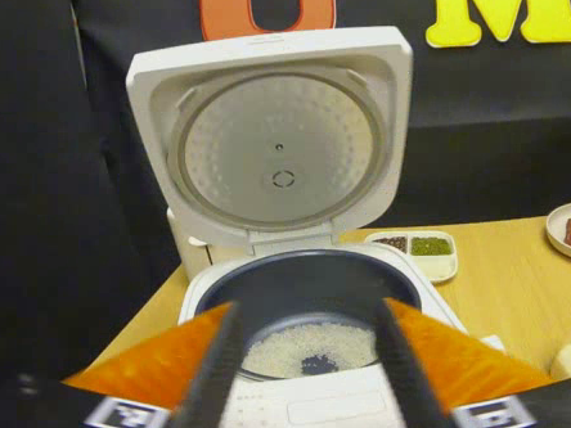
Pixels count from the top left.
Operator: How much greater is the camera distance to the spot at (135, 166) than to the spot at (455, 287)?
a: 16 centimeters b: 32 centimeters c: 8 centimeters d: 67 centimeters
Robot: b
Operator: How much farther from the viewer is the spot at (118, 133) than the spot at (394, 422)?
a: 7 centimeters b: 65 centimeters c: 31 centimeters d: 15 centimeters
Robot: b
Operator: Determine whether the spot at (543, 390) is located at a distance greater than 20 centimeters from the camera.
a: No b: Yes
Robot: a
